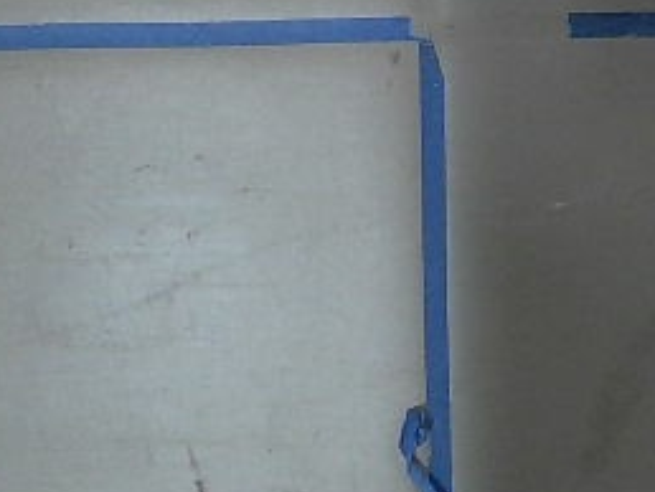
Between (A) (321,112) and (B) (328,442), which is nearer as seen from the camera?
(A) (321,112)

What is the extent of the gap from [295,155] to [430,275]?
0.245 feet

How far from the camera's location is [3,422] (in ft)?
1.725

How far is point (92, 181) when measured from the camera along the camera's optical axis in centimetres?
49.6

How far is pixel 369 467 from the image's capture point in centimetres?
51.6

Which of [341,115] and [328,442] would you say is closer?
[341,115]

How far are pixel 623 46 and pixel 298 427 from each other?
0.210 meters

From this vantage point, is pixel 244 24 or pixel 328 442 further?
pixel 328 442

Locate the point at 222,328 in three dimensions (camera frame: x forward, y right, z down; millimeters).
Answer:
(507, -43, 34)

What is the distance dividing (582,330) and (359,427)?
0.338ft

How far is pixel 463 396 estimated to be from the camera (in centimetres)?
50.4

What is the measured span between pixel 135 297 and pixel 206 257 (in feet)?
0.113

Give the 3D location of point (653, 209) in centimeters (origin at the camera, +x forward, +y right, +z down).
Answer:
(47.6, 13.4, -1.4)

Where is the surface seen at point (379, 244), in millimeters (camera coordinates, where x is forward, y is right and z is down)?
(491, 22, -1)

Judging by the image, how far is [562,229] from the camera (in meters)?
0.482

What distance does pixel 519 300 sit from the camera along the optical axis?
491 mm

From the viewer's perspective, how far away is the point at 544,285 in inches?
19.24

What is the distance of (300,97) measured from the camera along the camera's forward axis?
47.9cm

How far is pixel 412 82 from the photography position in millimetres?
473

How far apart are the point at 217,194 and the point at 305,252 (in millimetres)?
44

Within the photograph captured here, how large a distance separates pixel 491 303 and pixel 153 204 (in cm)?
14.5
